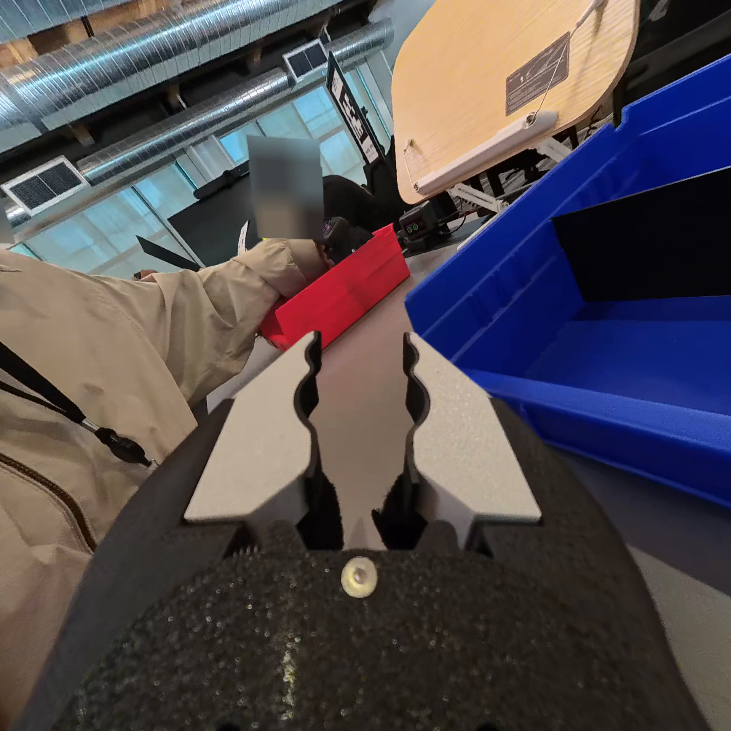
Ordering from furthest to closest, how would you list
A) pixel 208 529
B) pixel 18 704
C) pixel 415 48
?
pixel 415 48
pixel 18 704
pixel 208 529

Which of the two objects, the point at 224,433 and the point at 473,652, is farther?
the point at 224,433

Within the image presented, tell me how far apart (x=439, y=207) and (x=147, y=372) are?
96.4 cm

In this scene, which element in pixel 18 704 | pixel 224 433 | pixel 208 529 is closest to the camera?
pixel 208 529

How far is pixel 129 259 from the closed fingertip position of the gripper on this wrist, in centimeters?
571.8

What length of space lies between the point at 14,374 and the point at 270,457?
34.1 centimetres

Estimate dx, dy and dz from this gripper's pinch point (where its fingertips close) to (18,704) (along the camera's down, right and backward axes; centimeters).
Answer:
(23.0, -21.9, -4.2)

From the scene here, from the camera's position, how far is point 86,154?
12.336 feet

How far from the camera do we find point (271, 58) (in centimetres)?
447.7

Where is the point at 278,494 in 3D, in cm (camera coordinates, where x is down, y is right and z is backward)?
(2.8, -1.9, -6.6)

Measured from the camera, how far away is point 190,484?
0.07 metres

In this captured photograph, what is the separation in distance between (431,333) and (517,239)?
99 mm

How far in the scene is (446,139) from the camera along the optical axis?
44.8 centimetres

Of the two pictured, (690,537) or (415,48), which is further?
(415,48)

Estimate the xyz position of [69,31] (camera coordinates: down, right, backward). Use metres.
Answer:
(-2.915, -2.582, -2.679)

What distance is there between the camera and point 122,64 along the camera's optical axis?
2580 mm

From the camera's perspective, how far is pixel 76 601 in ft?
0.17

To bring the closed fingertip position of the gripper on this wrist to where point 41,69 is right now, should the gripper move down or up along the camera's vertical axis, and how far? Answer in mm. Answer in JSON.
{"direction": "up", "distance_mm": 2252}

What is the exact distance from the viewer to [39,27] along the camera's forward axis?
2.02 m

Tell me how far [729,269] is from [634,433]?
15.0 centimetres

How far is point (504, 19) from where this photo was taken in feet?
1.15

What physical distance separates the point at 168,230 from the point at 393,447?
5.66m

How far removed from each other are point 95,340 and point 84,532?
219mm

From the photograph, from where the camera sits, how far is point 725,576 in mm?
103

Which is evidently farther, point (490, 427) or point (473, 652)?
point (490, 427)

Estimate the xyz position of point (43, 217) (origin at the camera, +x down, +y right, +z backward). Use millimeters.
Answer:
(-1749, -3802, -3618)

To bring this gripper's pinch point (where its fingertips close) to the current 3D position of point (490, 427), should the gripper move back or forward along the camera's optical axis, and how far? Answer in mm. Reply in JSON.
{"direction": "back", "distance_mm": 69}
